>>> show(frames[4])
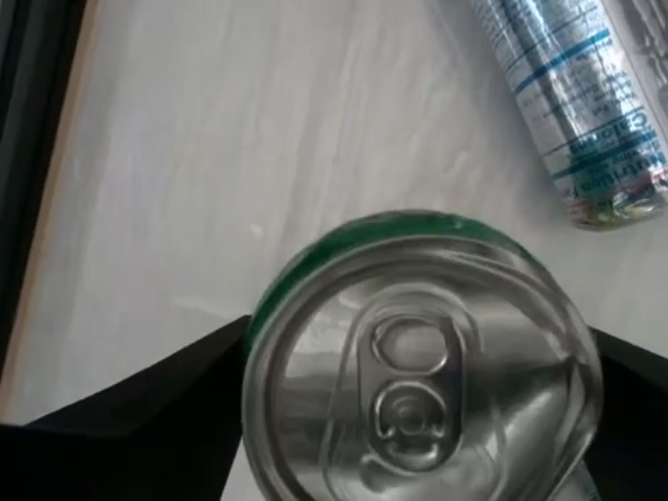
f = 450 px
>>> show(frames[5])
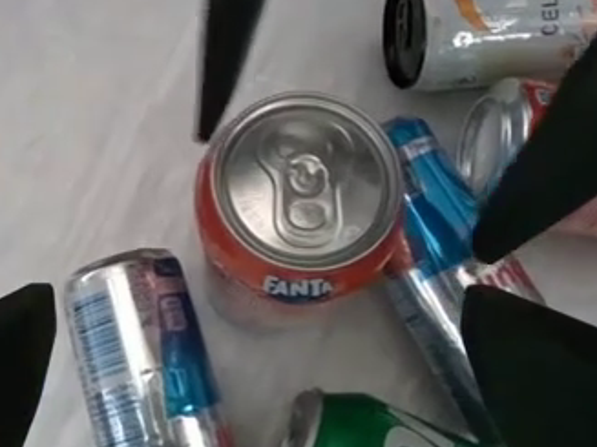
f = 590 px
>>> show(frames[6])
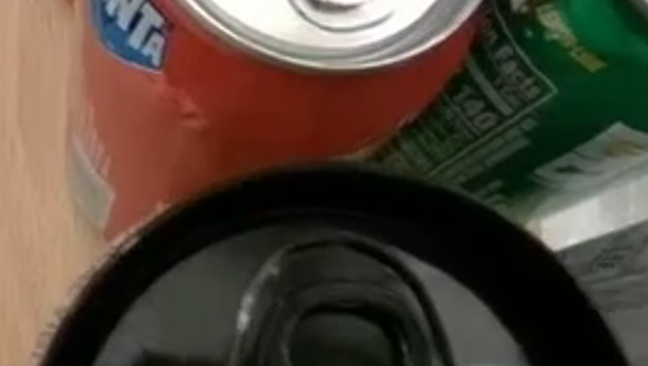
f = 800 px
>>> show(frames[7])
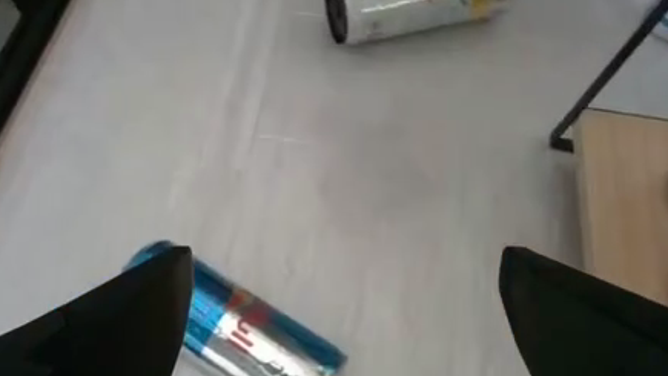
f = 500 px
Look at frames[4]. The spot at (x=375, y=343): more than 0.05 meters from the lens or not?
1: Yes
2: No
1: Yes
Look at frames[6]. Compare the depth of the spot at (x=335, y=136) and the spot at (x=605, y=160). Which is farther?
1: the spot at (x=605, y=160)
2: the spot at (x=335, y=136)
1: the spot at (x=605, y=160)
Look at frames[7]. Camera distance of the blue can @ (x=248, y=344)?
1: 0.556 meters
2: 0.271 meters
2: 0.271 meters
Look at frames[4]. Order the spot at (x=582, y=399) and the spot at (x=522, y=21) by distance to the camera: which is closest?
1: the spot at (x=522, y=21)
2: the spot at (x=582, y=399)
2: the spot at (x=582, y=399)
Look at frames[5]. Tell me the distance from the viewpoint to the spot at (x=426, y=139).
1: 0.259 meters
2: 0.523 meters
1: 0.259 meters
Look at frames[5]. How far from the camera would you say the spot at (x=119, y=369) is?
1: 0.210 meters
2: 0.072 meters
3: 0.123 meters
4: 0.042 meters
1: 0.210 meters
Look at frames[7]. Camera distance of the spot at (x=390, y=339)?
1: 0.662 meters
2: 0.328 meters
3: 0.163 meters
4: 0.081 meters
2: 0.328 meters
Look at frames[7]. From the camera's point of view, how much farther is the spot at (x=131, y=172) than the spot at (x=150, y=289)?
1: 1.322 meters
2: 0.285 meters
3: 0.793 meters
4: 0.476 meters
2: 0.285 meters
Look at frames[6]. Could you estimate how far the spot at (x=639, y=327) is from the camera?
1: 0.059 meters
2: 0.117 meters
2: 0.117 meters
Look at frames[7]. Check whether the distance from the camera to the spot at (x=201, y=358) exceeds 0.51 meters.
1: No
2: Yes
1: No
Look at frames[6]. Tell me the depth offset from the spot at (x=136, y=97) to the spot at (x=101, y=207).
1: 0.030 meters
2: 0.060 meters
2: 0.060 meters
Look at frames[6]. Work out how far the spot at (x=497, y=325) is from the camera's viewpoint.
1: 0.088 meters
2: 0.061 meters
1: 0.088 meters
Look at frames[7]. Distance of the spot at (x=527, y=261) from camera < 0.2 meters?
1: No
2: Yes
2: Yes
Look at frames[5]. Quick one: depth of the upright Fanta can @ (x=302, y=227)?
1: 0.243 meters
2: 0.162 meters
2: 0.162 meters
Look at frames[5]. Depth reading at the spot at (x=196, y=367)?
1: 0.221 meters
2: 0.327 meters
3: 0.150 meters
1: 0.221 meters
